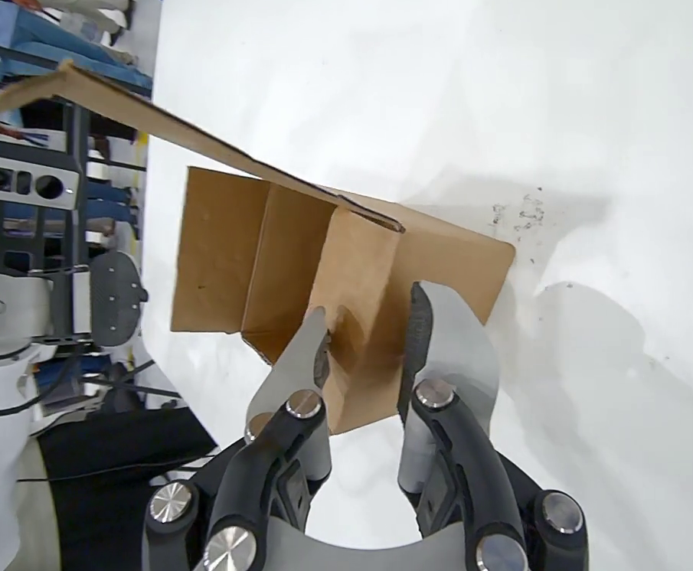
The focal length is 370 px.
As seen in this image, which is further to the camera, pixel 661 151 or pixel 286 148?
pixel 286 148

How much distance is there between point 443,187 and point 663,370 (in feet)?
0.416

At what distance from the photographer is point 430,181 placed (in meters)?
0.196

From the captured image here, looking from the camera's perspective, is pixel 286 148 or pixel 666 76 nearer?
pixel 666 76

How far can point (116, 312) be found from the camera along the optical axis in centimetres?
23.7

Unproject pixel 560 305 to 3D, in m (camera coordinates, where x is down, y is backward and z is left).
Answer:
(0.008, -0.143, -0.087)

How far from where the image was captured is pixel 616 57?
0.416 feet

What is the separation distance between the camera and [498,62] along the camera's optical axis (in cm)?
16.6

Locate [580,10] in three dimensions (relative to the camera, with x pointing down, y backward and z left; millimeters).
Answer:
(-111, -137, -93)

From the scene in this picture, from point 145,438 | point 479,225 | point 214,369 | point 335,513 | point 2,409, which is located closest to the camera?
point 479,225

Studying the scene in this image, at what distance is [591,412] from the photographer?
0.132 metres

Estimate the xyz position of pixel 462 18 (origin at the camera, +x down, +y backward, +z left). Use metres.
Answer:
(-0.134, -0.179, -0.057)

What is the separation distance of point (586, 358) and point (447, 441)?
96 millimetres

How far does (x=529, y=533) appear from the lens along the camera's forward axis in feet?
0.203

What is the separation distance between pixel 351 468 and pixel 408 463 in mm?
182

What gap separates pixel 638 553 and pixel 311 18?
367mm

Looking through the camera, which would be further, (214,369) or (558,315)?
(214,369)

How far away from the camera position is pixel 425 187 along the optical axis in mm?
199

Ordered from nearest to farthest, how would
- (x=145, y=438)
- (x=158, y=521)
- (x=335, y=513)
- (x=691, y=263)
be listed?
(x=158, y=521), (x=691, y=263), (x=335, y=513), (x=145, y=438)

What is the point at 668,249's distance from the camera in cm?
11.4

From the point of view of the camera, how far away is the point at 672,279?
113 mm

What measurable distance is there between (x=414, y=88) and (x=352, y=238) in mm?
125

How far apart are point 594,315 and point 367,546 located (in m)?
0.209
